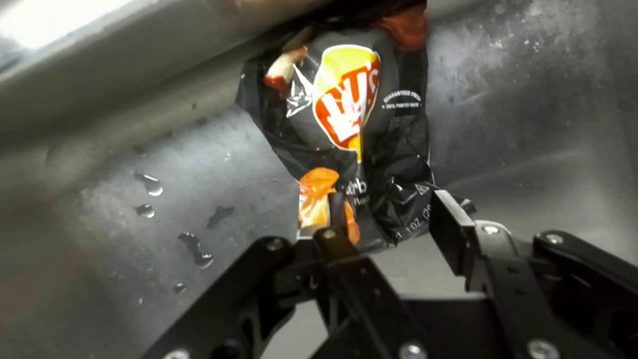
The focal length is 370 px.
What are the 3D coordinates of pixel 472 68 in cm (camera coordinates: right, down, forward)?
(8.7, -6.5, 21.1)

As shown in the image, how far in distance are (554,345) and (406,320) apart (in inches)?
1.09

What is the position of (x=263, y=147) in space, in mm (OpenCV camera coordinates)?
(-39, -22, 242)

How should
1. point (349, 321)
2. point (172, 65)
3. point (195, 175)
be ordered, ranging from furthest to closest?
point (195, 175) > point (172, 65) > point (349, 321)

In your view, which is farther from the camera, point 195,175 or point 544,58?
point 195,175

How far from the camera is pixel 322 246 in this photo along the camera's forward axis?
0.395 ft

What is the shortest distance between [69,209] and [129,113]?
8.0cm

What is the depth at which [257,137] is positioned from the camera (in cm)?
24.1

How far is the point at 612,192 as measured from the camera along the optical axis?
0.707ft

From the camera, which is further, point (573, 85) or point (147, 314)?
point (147, 314)

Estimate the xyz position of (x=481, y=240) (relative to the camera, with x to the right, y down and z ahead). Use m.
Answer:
(0.053, 0.020, 0.122)

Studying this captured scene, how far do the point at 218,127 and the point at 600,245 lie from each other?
249 millimetres

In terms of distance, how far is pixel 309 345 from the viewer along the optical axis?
27.5cm

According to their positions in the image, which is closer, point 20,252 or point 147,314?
point 20,252

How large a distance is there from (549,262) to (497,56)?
0.14m

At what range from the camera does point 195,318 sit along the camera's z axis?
0.09m

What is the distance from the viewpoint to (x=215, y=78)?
22.7 cm

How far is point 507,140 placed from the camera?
221 millimetres

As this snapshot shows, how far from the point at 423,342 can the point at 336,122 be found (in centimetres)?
10.8

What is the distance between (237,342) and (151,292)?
0.23m

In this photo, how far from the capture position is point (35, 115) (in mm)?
188

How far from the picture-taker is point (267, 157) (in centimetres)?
24.5

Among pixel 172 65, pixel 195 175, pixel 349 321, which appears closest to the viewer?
pixel 349 321
